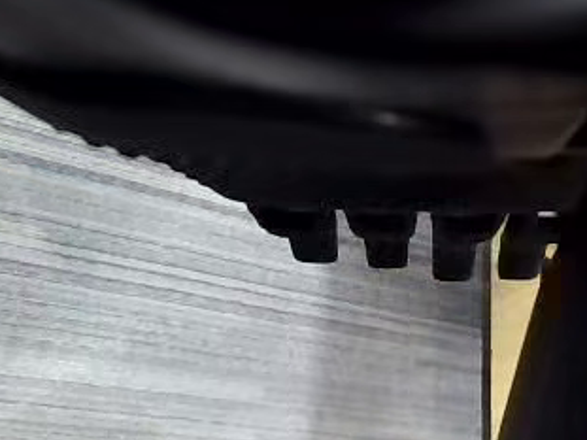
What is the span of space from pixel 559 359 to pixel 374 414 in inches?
25.10

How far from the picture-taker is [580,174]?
0.06m

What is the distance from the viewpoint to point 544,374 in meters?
0.06

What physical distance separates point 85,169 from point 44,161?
0.04 m

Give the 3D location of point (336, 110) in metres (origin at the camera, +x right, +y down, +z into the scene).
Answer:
(0.004, -0.010, 0.054)

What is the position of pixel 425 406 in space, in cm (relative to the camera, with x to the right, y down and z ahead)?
(15.6, 22.9, 66.2)

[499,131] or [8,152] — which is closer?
[499,131]

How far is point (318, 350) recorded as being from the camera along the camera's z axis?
0.67 meters

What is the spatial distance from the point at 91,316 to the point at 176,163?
60.3 centimetres

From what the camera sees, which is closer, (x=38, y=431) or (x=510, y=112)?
(x=510, y=112)

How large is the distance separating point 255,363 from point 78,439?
18.1cm

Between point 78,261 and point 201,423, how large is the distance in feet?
0.69

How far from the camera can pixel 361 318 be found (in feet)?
2.28

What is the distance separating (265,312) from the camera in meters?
0.68

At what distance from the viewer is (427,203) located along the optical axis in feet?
0.24

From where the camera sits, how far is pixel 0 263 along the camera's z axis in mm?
644

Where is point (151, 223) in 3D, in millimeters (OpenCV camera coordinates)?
(-151, 9, 693)

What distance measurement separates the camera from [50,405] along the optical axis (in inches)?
23.57

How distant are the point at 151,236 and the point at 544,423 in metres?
0.66

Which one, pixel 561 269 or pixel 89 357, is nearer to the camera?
pixel 561 269

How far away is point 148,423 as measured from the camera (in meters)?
0.61
